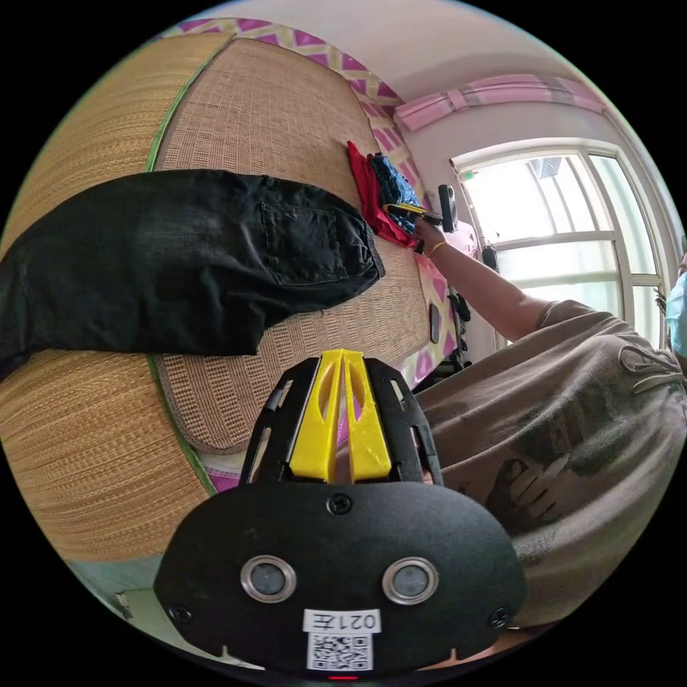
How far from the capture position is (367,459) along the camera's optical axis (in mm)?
65

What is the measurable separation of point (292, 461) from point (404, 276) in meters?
0.860

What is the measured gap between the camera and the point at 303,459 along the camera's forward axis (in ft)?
0.212

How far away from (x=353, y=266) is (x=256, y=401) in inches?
15.63

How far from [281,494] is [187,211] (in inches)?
16.73

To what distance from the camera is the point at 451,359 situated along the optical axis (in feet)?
4.215

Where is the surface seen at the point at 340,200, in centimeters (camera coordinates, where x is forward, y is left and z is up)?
(46.1, 1.2, 40.6)

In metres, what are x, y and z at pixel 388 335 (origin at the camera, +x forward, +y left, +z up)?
(0.685, -0.150, 0.050)

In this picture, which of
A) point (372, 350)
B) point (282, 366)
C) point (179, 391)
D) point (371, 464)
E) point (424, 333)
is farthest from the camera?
point (424, 333)

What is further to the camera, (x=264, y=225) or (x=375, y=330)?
(x=375, y=330)

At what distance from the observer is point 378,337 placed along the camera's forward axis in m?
0.641

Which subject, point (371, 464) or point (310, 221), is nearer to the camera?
point (371, 464)

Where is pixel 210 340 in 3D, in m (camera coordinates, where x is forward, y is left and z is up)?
(0.276, 0.212, 0.015)

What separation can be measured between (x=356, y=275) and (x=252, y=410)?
1.324ft

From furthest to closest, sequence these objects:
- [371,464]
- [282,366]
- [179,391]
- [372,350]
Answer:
[372,350] > [282,366] > [179,391] > [371,464]

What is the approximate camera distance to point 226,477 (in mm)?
287

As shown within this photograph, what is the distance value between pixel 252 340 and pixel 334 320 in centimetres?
23.6

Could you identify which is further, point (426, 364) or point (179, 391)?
point (426, 364)

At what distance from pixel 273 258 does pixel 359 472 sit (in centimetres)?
39.5

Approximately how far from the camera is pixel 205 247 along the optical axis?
0.875 ft

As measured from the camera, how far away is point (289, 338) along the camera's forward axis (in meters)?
0.412

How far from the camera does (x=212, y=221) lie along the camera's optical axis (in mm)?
272

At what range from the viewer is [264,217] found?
33.4 centimetres
